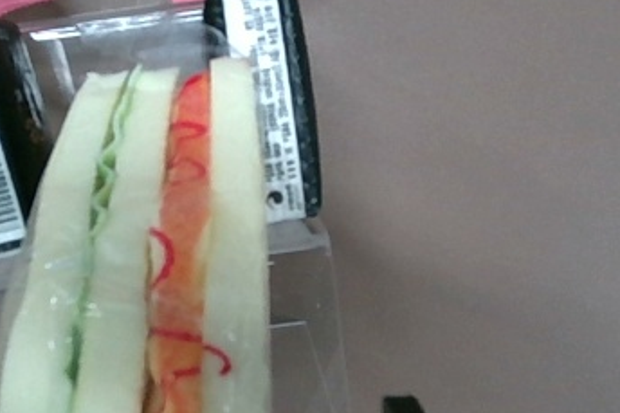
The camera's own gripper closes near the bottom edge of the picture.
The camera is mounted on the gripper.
claw tip to the sandwich @ column 141, row 348 distance ... 2.9 cm.
